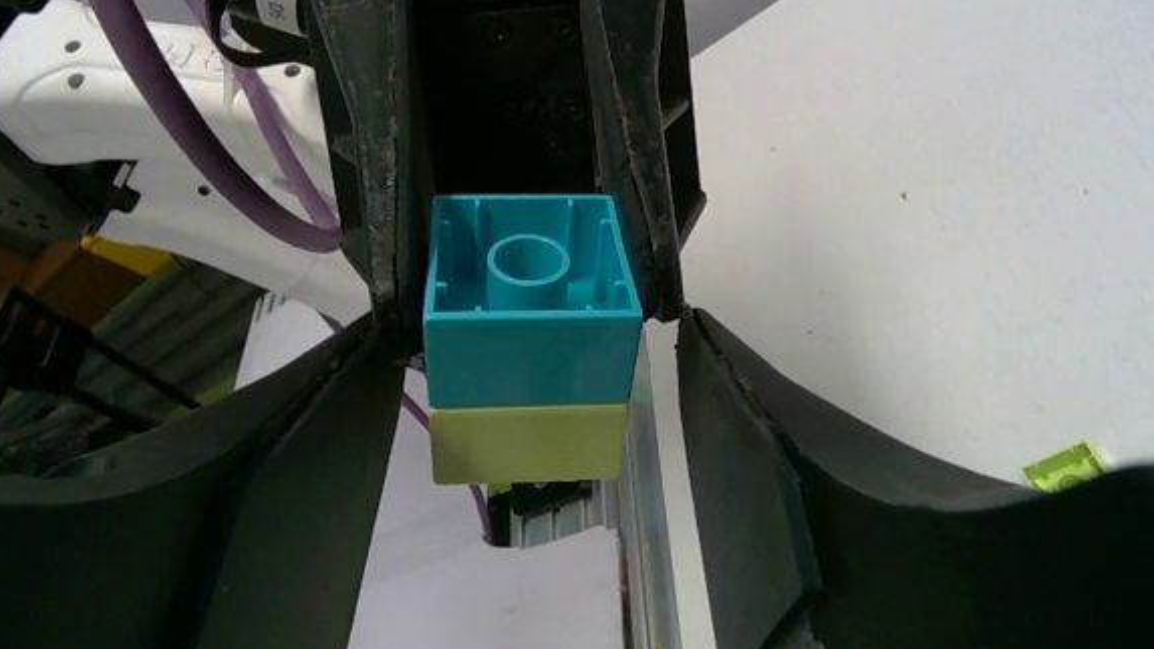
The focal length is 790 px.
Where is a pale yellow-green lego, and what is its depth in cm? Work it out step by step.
Position in the image: (554, 444)
Opposite edges: (431, 447), (623, 441)
Span in the image = √((623 - 431)² + (447 - 441)²) = 192 px
True span ≈ 3.0 cm
Depth = focal length × true span / span in the image = 790 × 3.0 / 192 = 12.3 cm
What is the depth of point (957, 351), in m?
0.430
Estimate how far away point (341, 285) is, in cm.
48.7
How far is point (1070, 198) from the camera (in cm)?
42.9
